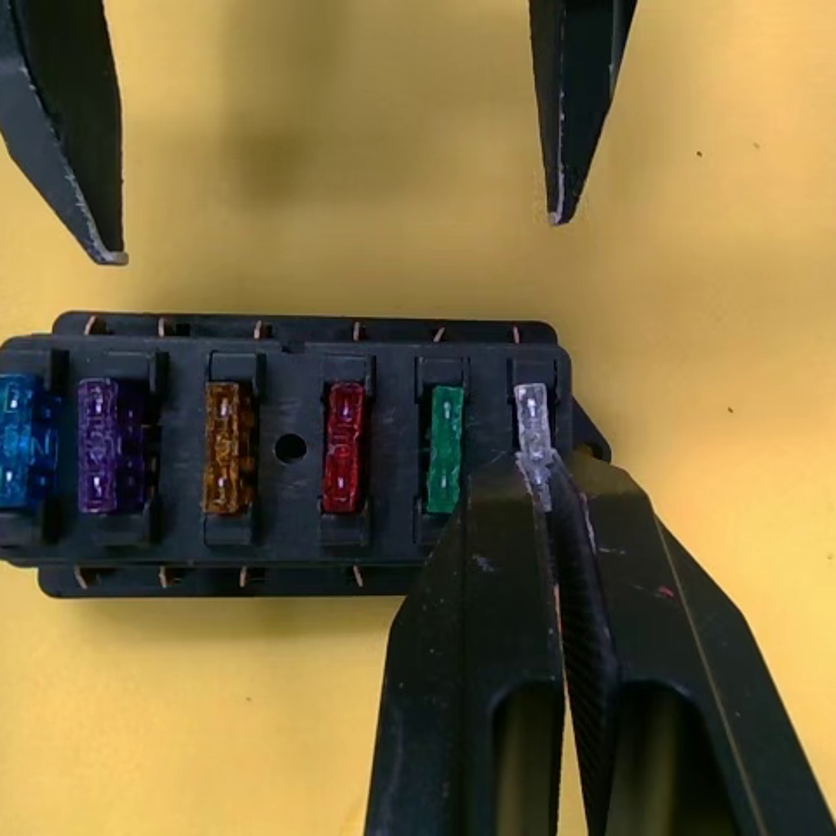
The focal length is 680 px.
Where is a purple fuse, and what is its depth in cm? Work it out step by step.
Location: (112, 404)
Opposite edges: (113, 380), (113, 512)
Span in the image = 512 - 380 = 132 px
Physical span ≈ 2.1 cm
Depth = focal length · physical span / span in the image = 680 · 2.1 / 132 = 10.8 cm
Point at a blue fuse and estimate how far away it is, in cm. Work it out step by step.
Location: (21, 453)
Opposite edges: (17, 509), (28, 376)
Span in the image = √((28 - 17)² + (509 - 376)²) = 133 px
Physical span ≈ 2.1 cm
Depth = focal length · physical span / span in the image = 680 · 2.1 / 133 = 10.7 cm
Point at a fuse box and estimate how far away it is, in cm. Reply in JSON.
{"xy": [176, 453], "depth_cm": 11.1}
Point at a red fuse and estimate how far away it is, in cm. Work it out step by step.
Location: (343, 469)
Opposite edges: (340, 513), (348, 383)
Span in the image = √((348 - 340)² + (513 - 383)²) = 130 px
Physical span ≈ 2.1 cm
Depth = focal length · physical span / span in the image = 680 · 2.1 / 130 = 11.0 cm
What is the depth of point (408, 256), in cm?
13.8
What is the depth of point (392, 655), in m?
0.06
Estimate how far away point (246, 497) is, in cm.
10.7
